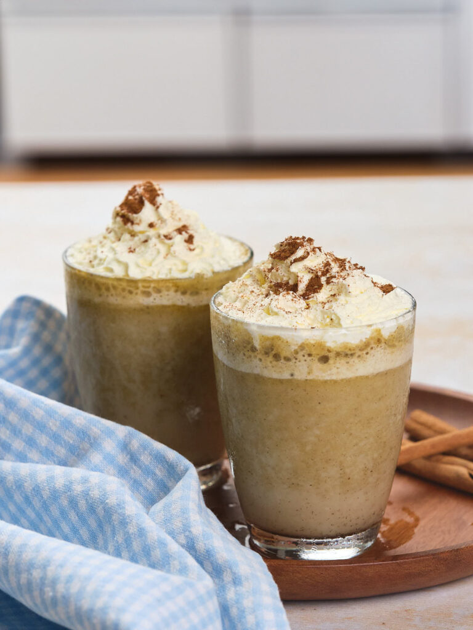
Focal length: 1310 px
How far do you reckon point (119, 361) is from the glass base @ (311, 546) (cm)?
~13.0 cm

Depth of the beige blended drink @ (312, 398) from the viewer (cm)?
52.2 cm from the camera.

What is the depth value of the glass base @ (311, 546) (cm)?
Roughly 54.9 cm.

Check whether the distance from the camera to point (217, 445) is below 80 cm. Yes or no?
yes

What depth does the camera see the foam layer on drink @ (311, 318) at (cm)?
52.6 cm or so.

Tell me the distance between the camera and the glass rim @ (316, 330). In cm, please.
Maybe 51.2 cm.

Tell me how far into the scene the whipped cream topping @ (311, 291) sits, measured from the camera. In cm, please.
53.4 cm.

